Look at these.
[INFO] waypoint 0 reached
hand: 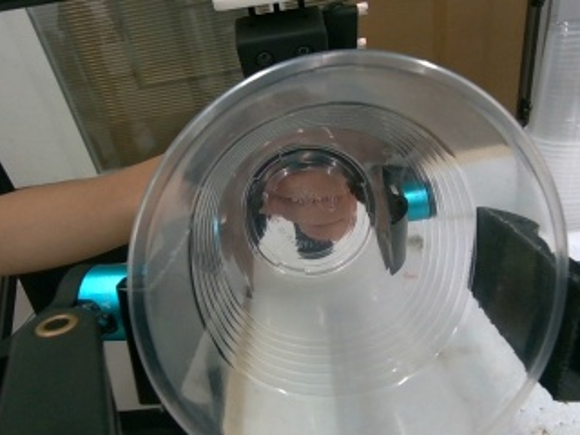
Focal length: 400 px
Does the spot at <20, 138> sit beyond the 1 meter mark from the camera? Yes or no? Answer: Yes
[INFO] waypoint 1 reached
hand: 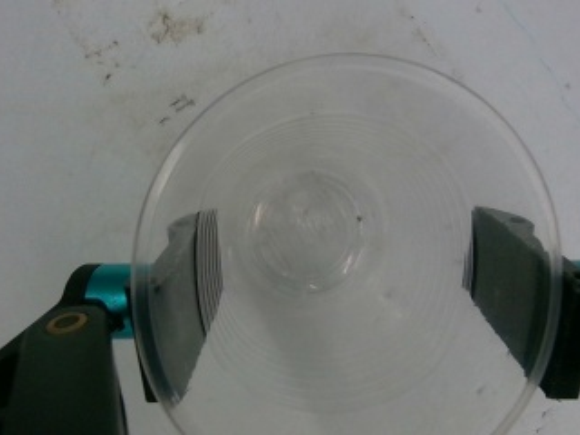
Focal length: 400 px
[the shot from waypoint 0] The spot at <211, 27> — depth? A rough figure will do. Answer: 2.2 meters
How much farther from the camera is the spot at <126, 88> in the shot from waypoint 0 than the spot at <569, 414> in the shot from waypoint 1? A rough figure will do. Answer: 2.2 meters
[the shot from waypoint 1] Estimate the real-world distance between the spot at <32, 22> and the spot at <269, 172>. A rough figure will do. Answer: 0.1 meters
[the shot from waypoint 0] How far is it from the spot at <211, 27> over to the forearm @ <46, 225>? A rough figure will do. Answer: 2.1 meters
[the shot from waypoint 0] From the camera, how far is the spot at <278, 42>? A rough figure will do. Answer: 0.2 meters
